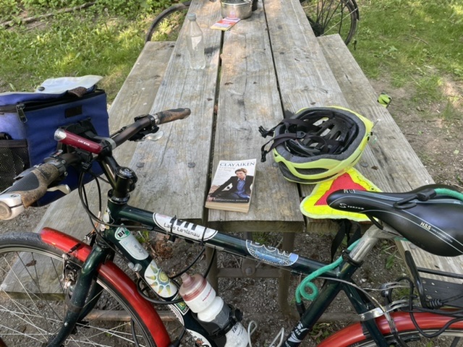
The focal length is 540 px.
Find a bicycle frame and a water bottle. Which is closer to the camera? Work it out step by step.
Bicycle frame: pixel (206, 239), depth ≈ 110.9 cm
Water bottle: pixel (195, 43), depth ≈ 191.9 cm
Comparison: 110.9 < 191.9
Answer: bicycle frame
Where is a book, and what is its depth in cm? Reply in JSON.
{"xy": [232, 186], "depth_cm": 125.7}
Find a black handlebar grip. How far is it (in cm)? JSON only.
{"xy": [35, 183], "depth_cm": 94.7}
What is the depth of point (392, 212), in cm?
96.0
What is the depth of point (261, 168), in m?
1.320
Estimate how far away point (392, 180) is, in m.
1.292
